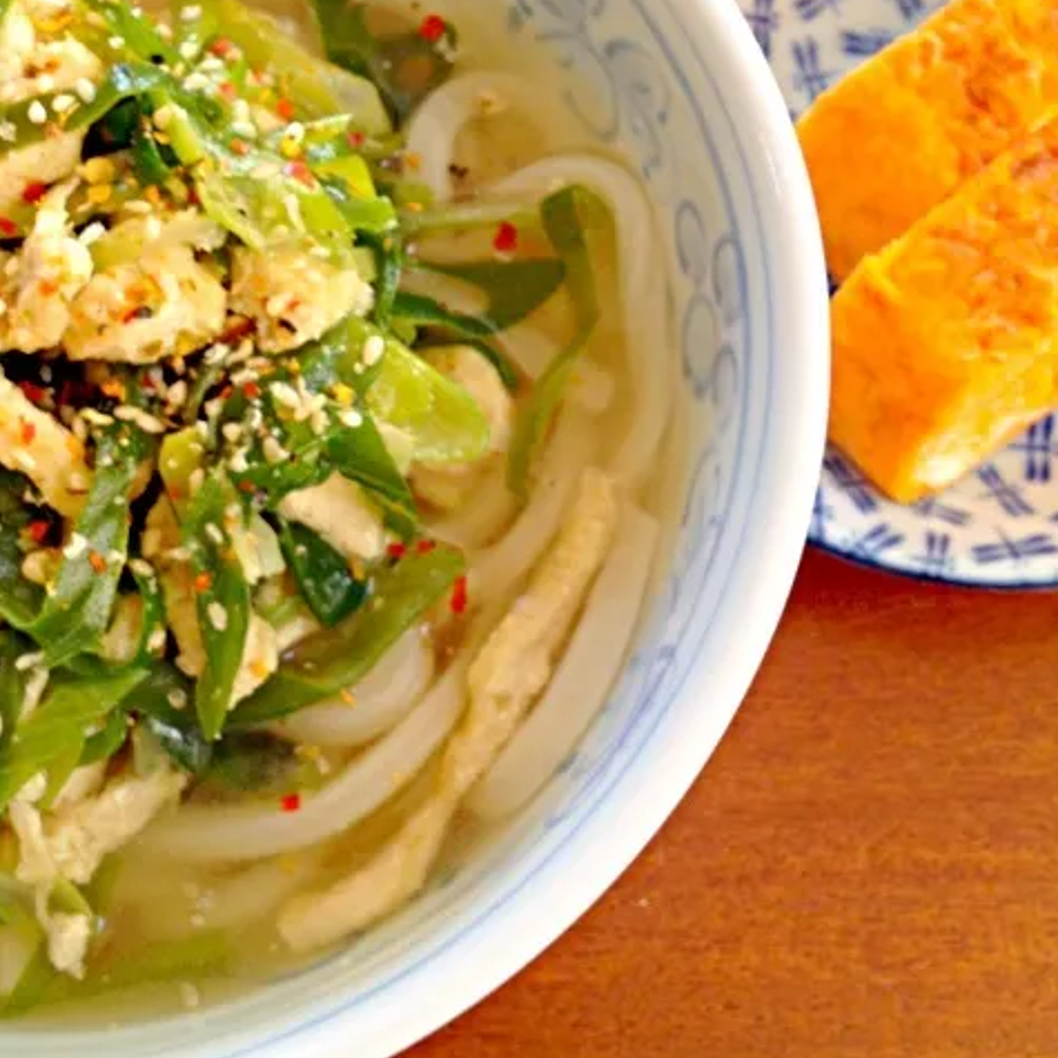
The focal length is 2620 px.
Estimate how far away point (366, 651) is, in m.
0.357
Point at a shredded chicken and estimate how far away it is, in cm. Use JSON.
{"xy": [475, 731], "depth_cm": 35.6}
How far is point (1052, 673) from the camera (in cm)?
39.3
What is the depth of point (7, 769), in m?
0.337
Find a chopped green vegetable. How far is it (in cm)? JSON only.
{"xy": [21, 762], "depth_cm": 33.7}
